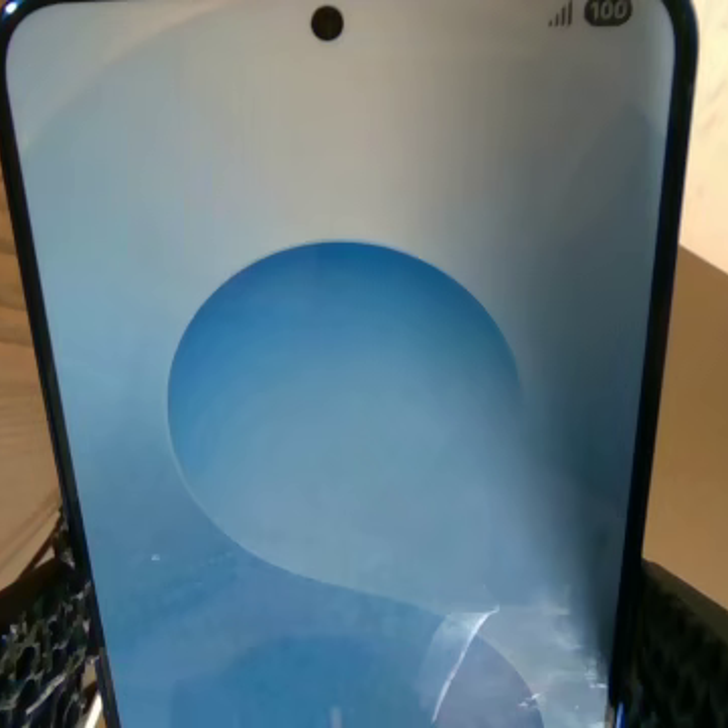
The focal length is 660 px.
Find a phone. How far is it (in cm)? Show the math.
Position in the image: (346, 193)
Edge pixels: (39, 363), (660, 363)
Size in pixels = 660 - 39 = 621 px
True size ≈ 7.6 cm
Depth = focal length · true size / size in pixels = 660 · 7.6 / 621 = 8.1 cm
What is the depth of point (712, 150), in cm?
54.9
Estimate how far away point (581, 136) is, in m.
0.071
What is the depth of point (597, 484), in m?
0.083
